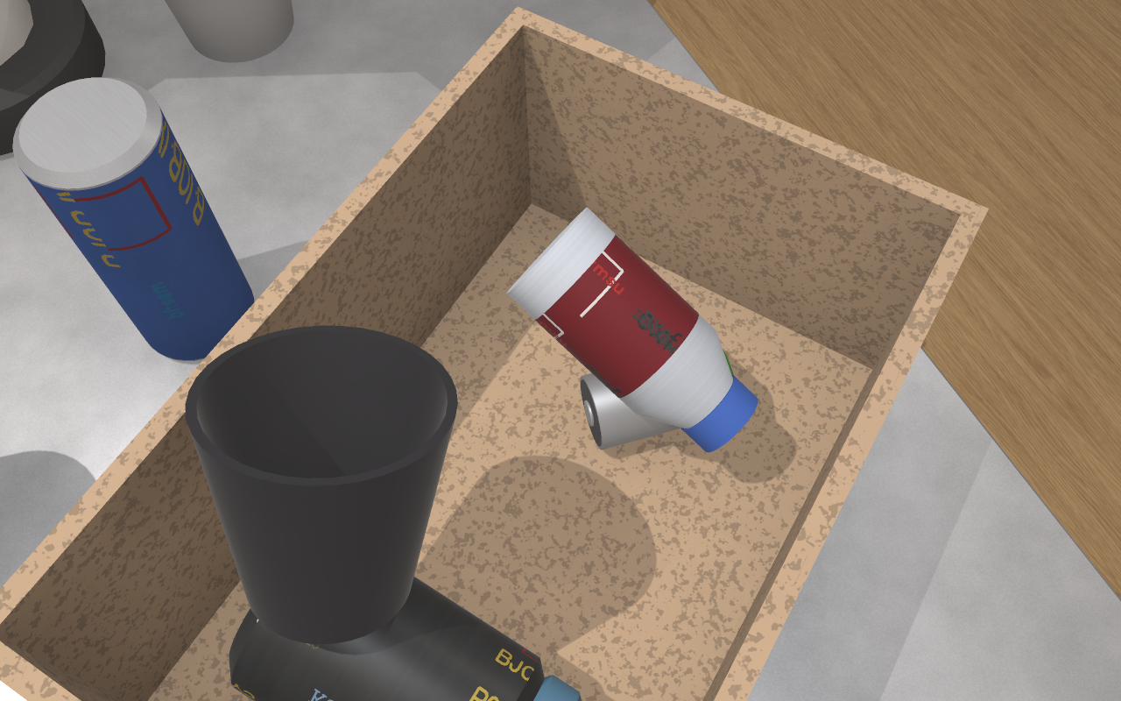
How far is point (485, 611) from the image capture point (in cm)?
40.5

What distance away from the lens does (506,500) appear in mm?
428

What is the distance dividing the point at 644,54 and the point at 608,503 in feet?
0.879

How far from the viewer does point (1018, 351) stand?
1.290 meters

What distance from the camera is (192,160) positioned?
1.720 ft

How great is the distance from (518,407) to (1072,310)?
1.116m

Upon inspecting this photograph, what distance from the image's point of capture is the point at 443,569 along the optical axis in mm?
414

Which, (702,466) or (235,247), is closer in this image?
(702,466)

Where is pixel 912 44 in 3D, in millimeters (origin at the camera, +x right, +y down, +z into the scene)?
(548, -477, 1559)

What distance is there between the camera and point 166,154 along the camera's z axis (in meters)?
0.370

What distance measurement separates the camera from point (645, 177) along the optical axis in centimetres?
43.9

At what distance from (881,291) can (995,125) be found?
1.219m

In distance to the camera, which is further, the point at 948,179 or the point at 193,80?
the point at 948,179

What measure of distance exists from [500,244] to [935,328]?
0.966 m

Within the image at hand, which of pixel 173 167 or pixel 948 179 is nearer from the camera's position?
pixel 173 167

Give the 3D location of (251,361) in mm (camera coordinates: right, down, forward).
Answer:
(-95, 3, 308)

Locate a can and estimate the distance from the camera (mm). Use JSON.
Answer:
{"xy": [134, 211], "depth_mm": 370}

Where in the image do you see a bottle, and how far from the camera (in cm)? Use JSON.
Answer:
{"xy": [634, 332], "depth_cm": 37.2}

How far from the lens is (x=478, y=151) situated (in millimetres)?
422
